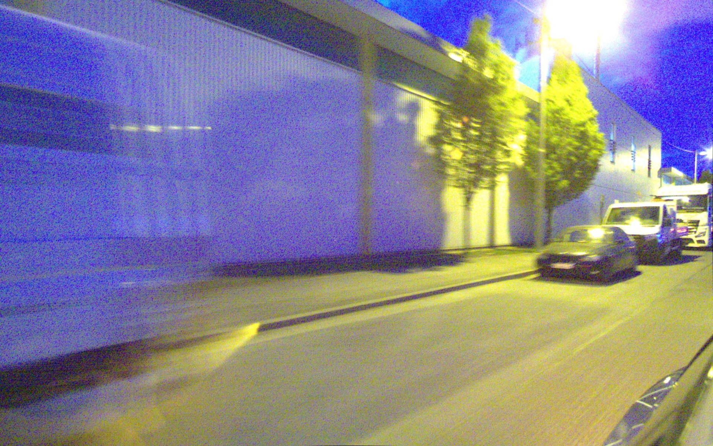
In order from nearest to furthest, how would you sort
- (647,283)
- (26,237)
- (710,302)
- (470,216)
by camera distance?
(26,237) → (710,302) → (647,283) → (470,216)

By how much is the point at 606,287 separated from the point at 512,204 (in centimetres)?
1064

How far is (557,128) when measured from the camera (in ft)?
55.9

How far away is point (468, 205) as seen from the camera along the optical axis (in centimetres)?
1394

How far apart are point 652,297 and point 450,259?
5.66 metres

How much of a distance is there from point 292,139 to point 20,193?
28.4 feet

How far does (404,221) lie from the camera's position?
44.1ft

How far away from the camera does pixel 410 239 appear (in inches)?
538

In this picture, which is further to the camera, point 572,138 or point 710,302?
point 572,138

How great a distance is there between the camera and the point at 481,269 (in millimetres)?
10476

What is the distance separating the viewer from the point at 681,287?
27.9ft

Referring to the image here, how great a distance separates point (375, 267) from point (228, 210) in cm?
417

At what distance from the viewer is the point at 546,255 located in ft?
33.2

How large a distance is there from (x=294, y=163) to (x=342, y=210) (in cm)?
216

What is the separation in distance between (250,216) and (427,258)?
6.16 m

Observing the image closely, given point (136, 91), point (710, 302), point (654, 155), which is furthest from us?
point (654, 155)

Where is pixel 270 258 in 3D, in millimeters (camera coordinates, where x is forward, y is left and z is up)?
(9905, 2194, -1016)

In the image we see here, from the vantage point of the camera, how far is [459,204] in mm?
15654

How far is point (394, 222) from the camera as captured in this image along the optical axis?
13.1 metres

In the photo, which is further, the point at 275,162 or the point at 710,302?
the point at 275,162

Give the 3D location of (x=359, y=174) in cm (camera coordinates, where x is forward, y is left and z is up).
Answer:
(1194, -24, 139)

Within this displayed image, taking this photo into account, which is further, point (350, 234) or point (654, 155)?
point (654, 155)

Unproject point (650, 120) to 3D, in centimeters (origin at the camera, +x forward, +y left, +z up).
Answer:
(3787, -3073, 973)
